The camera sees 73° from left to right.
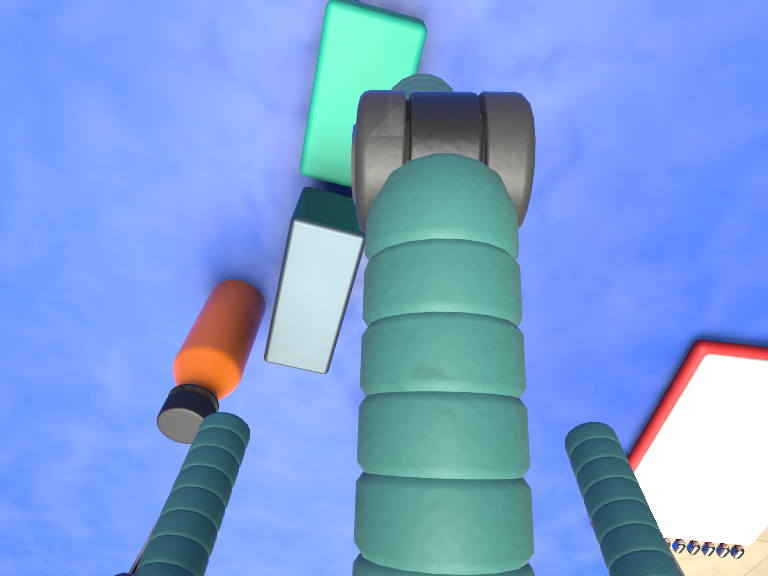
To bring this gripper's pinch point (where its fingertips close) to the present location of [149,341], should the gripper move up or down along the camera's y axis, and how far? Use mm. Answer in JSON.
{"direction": "down", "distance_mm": 25}

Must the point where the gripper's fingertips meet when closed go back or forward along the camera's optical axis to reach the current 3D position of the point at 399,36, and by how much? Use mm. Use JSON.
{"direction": "forward", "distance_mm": 121}

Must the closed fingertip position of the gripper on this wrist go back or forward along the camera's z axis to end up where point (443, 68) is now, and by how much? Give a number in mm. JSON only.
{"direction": "forward", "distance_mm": 155}

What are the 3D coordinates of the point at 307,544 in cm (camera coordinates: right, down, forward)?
(-7.9, 26.4, 53.7)

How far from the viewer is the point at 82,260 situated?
356mm

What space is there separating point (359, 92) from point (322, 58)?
0.079 feet

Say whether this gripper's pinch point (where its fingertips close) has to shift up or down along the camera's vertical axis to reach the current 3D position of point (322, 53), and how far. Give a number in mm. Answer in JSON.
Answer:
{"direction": "up", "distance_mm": 130}

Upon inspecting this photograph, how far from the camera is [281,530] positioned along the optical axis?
1.721 ft

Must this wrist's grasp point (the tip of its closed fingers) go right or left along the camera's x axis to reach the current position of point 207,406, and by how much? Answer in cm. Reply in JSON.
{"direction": "left", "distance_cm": 10.0}

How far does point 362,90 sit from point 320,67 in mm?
23

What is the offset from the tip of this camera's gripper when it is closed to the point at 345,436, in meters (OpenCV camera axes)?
(-0.039, 0.112, 0.317)

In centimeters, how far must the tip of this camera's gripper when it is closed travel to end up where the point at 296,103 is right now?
21.3

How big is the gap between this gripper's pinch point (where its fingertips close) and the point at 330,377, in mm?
290

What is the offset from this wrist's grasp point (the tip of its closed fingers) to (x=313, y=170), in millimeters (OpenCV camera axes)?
(-45, -80, 159)

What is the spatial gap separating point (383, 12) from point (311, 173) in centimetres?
8.9

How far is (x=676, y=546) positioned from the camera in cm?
49.8

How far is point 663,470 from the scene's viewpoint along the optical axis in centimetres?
43.9

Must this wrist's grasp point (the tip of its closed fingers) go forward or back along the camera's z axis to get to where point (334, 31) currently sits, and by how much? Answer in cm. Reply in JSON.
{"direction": "forward", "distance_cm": 12.1}

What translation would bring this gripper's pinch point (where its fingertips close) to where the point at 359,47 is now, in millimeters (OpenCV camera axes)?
(-18, -132, 124)

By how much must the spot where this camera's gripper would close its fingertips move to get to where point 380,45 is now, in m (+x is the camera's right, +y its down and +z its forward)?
(-0.008, -0.133, 0.124)
